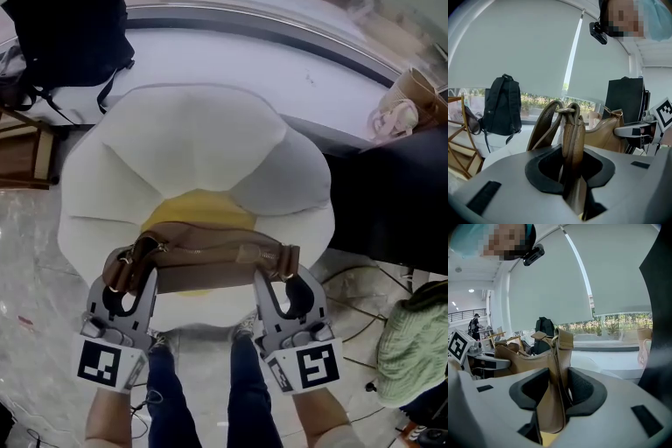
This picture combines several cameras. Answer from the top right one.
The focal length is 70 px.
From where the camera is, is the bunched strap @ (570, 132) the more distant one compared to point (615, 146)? no
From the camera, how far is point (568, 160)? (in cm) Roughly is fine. about 8 centimetres
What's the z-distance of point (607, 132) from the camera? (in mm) about 147 millimetres
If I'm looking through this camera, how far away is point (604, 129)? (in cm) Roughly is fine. about 15 centimetres
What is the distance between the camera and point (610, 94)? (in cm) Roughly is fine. about 56 centimetres
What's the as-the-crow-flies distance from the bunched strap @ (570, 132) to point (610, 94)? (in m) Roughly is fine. about 0.74 metres
